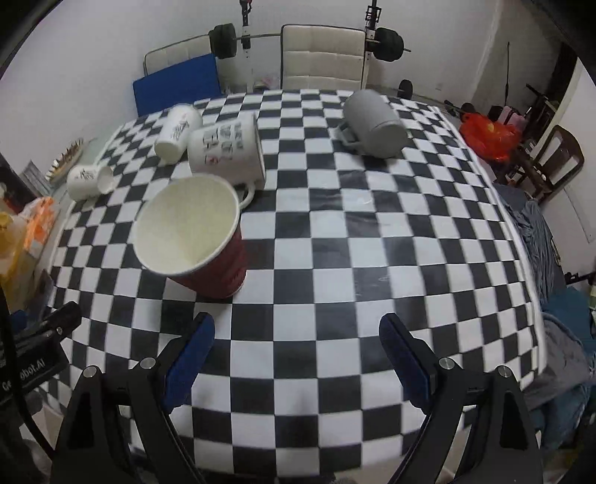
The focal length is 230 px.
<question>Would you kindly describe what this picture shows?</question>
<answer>Two dark robot grippers reach over a checkered table holding several mugs and cups, with chairs, a barbell and household clutter around it.</answer>
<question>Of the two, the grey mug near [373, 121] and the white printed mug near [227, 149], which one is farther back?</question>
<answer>grey mug</answer>
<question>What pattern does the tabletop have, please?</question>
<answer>A black and white checkerboard</answer>
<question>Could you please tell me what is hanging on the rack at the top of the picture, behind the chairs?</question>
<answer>It is a barbell with dark weight plates on its ends.</answer>
